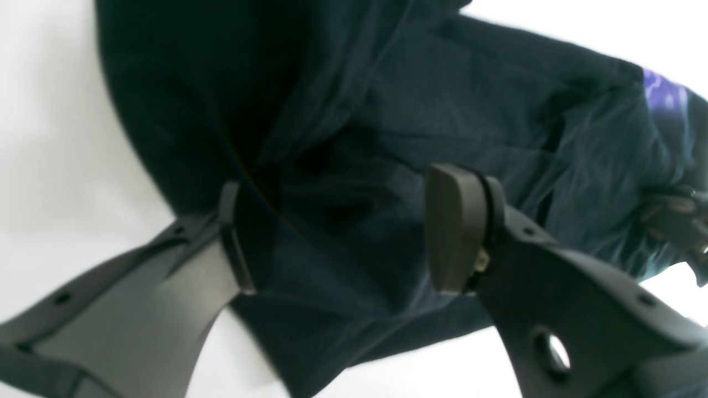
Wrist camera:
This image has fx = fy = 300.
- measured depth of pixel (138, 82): 11.5 cm
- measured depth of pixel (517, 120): 18.7 cm
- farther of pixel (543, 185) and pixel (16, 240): pixel (543, 185)
